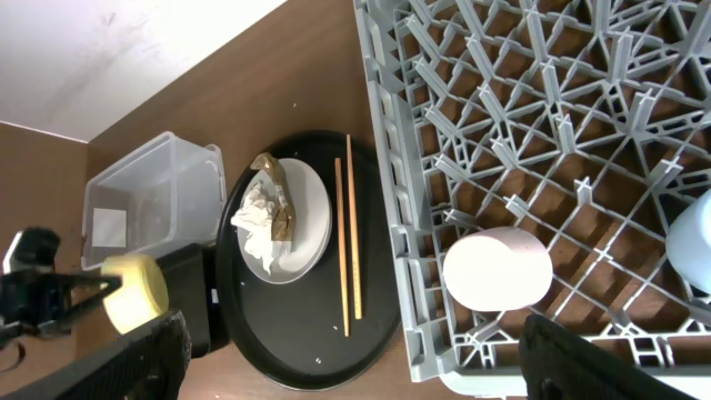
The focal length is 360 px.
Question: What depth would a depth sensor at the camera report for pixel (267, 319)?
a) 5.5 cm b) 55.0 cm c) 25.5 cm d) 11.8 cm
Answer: b

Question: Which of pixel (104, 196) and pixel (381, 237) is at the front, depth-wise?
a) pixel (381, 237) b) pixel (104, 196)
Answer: a

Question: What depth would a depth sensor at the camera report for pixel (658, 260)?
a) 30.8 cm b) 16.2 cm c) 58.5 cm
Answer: a

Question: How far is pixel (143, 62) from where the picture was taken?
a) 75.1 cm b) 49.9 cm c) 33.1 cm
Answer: a

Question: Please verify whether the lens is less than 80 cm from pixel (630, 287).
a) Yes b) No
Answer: a

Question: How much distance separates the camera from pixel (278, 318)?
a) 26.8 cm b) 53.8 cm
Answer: b

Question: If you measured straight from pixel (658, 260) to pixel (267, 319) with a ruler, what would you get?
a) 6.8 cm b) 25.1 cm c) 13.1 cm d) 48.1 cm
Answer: d

